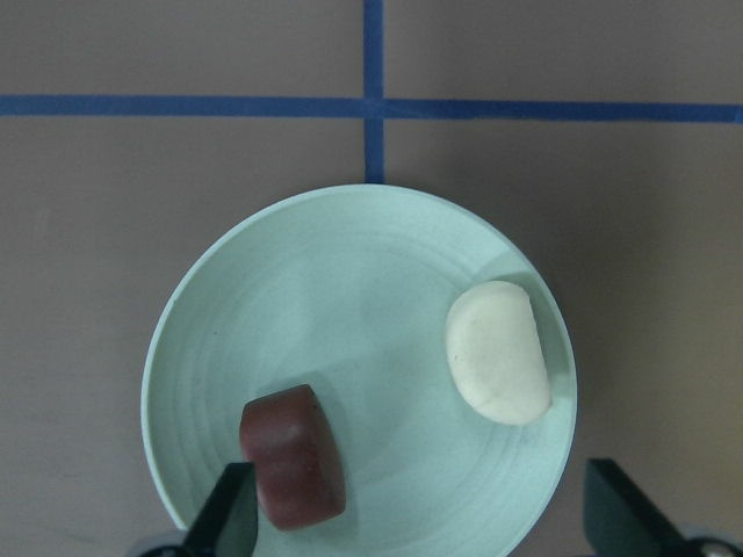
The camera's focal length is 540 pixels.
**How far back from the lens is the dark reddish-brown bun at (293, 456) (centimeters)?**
about 23.0 cm

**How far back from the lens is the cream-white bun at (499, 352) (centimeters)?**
about 23.6 cm

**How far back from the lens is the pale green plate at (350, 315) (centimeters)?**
about 26.7 cm

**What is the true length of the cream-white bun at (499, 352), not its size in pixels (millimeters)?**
about 65 mm

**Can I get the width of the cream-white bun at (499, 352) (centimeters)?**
about 4.1 cm

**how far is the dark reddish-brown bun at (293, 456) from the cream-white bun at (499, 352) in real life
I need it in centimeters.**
about 10.0 cm

